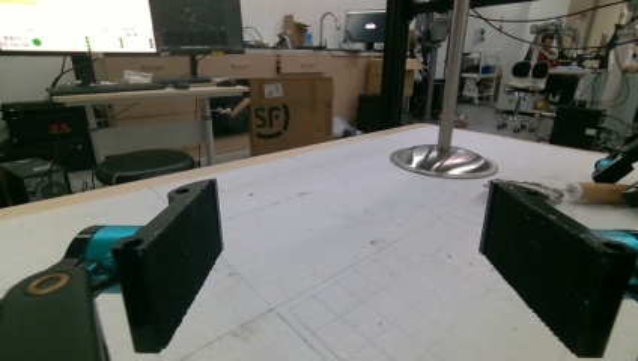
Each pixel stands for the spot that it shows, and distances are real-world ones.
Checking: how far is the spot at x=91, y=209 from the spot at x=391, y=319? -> Best guess: 0.309 metres.
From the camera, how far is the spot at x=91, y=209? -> I'd estimate 0.327 metres.
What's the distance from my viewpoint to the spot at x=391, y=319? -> Close to 0.187 metres.
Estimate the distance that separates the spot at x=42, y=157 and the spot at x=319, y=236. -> roughly 2.250 metres
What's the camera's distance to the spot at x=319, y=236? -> The camera is 0.274 metres from the spot at x=319, y=236.
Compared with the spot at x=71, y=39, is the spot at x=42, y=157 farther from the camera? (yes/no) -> yes
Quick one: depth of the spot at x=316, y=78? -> Looks like 1.943 metres.
